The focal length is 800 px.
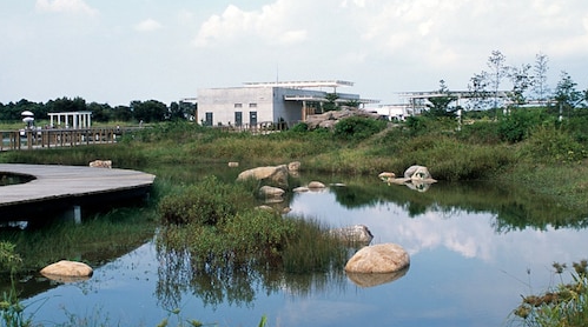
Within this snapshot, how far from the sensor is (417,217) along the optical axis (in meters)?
16.6

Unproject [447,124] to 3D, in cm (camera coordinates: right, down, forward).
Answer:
(621, -160, 3332)

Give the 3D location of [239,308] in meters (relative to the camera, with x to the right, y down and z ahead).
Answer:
(-0.58, 1.55, 8.48)

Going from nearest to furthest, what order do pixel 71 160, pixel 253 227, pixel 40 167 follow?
pixel 253 227 → pixel 40 167 → pixel 71 160

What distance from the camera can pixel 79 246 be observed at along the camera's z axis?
1184 centimetres

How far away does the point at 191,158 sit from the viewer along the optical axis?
3478cm

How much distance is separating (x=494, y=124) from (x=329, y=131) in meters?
9.38

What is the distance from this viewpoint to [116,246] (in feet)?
40.0

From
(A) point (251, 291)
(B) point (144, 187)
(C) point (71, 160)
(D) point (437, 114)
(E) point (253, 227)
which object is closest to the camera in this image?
(A) point (251, 291)

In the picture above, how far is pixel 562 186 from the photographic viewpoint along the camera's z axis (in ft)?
66.8

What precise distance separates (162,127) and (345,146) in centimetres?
1068

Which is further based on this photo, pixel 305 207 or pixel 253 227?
pixel 305 207

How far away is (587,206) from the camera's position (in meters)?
17.1

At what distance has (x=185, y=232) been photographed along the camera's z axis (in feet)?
39.2

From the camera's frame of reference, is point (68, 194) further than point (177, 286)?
Yes

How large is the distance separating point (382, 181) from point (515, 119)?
6.72 meters

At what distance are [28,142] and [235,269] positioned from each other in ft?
72.6

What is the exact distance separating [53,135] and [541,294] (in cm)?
2632

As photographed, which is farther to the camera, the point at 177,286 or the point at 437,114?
the point at 437,114

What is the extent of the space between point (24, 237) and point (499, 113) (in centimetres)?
2608

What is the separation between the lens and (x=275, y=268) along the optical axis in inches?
414

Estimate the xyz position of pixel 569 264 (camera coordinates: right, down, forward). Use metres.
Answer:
(3.67, 1.35, 10.96)

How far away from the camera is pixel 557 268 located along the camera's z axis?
756cm
